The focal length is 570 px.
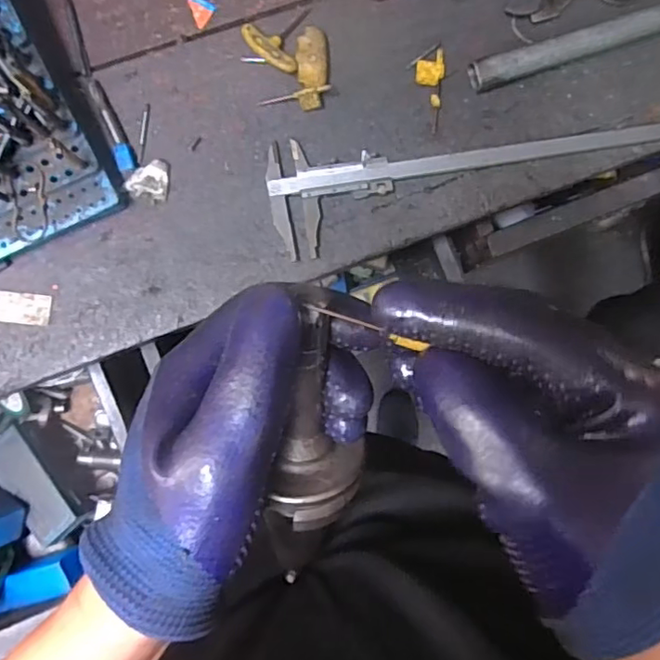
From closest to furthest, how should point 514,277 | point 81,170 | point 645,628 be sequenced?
1. point 645,628
2. point 81,170
3. point 514,277

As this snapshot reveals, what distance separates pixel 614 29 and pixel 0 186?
54.6 cm

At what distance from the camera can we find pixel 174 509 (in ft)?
0.623

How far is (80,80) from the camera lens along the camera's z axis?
50.3 cm

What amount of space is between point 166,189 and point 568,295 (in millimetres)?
1019

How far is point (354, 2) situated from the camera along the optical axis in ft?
1.685

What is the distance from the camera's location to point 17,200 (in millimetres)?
483

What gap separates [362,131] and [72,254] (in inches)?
10.93

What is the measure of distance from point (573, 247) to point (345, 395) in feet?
3.798

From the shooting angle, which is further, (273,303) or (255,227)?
(255,227)

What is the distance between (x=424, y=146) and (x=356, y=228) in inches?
3.96

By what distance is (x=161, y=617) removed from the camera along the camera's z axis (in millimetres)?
196

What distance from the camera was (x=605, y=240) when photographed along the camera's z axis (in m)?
1.260

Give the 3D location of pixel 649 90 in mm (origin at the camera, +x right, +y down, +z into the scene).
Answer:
(304, -228, 516)

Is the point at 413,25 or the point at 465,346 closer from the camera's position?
the point at 465,346

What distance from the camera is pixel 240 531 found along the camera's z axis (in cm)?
19.7

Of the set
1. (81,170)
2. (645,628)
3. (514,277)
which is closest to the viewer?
(645,628)

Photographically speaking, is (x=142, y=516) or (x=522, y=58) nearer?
(x=142, y=516)

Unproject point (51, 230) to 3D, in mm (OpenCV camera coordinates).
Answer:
(-230, -83, 491)

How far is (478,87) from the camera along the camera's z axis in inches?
20.38

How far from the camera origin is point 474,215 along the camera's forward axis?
51.5cm

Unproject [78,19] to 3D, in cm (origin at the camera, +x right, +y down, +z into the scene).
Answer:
(-21.8, -27.1, 50.8)

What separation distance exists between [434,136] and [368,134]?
6.2 cm
